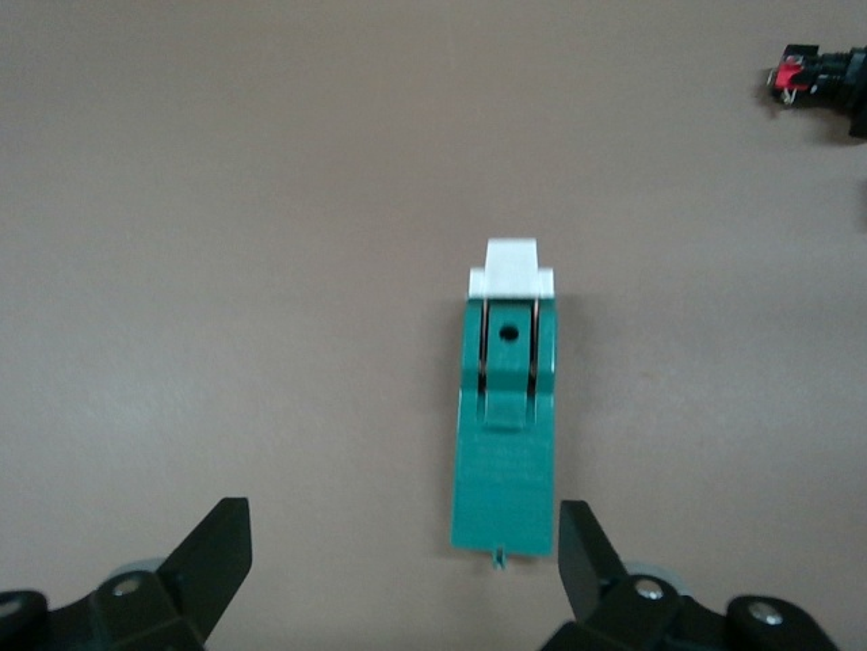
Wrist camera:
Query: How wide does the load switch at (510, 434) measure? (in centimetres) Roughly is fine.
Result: About 4cm.
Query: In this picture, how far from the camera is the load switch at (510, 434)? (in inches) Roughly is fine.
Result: About 9in.
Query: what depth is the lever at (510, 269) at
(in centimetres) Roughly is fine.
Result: About 23cm.
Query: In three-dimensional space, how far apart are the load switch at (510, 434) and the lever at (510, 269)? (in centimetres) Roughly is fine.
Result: About 7cm.
